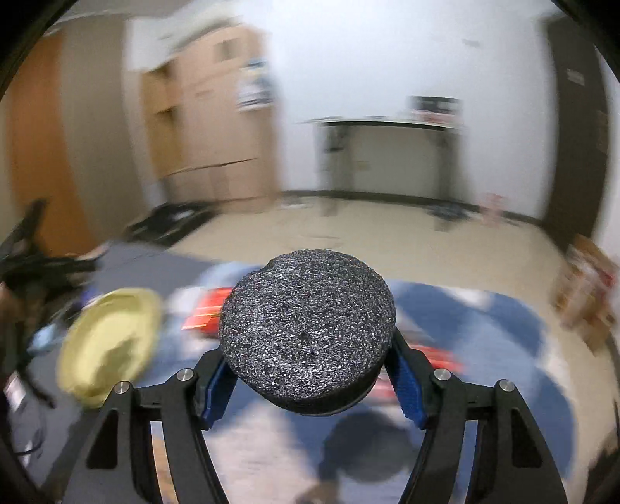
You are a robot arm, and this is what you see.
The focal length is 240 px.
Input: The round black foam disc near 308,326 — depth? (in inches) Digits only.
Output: 3.4
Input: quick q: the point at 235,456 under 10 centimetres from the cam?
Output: No.
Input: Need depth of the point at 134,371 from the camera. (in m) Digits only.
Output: 0.304
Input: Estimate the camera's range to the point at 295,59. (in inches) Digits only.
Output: 59.3
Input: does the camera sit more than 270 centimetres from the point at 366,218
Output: No.
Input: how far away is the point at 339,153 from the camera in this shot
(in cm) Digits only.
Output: 193.2
